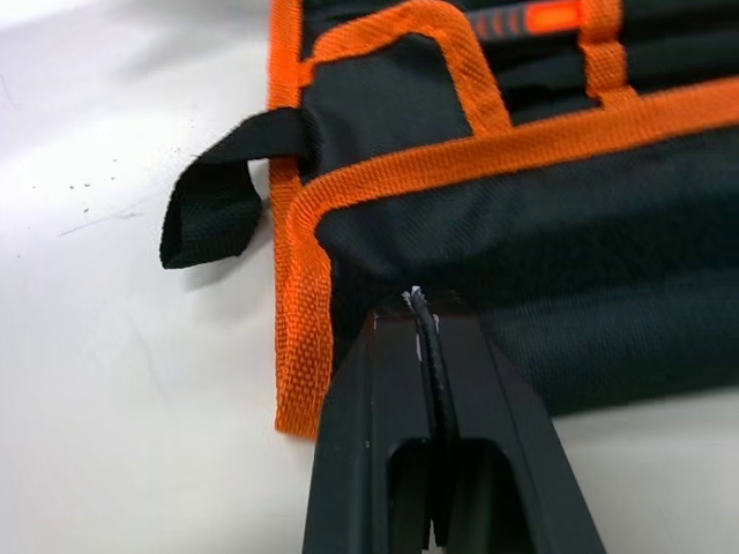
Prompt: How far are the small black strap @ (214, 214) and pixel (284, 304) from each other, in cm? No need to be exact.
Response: approx. 3 centimetres

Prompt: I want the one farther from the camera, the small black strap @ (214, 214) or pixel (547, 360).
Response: the small black strap @ (214, 214)

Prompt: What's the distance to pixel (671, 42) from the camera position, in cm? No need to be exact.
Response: approx. 12 centimetres

